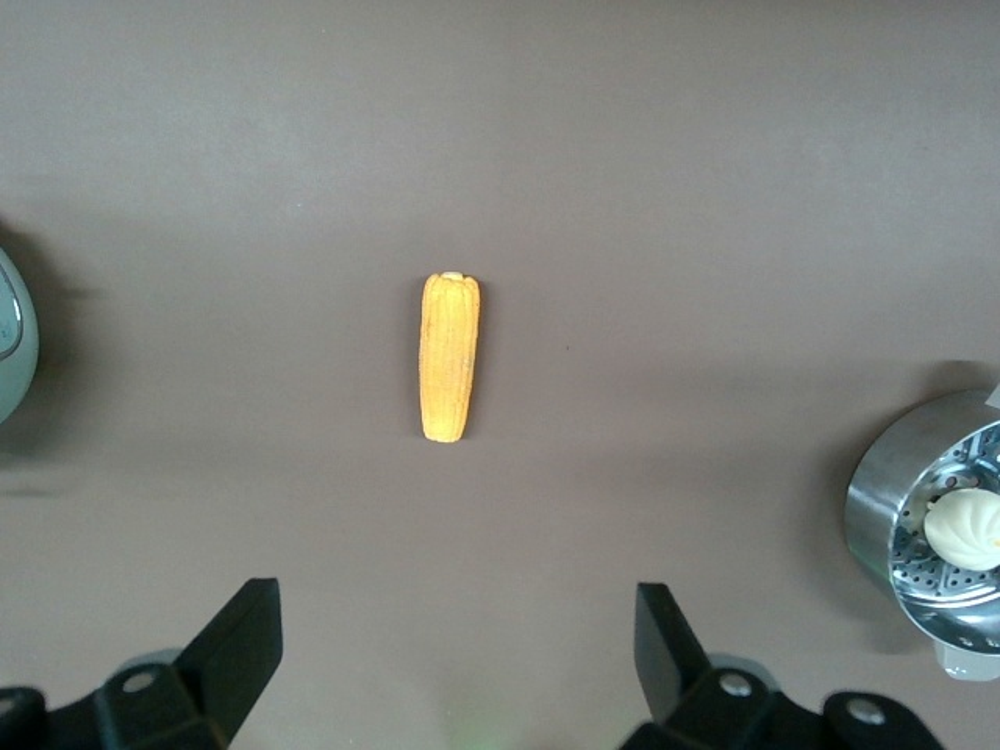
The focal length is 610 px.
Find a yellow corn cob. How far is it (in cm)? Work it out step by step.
Location: (449, 324)
Endpoints: (443, 441), (452, 273)
Size in pixels = sqrt((452 - 443)^2 + (441 - 273)^2) = 168 px
Real size: about 15.4 cm
Distance = focal length * real size / size in pixels = 610 * 15.4 / 168 = 55.9 cm
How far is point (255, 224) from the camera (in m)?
0.552
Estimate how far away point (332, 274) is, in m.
0.562
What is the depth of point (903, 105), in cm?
52.3
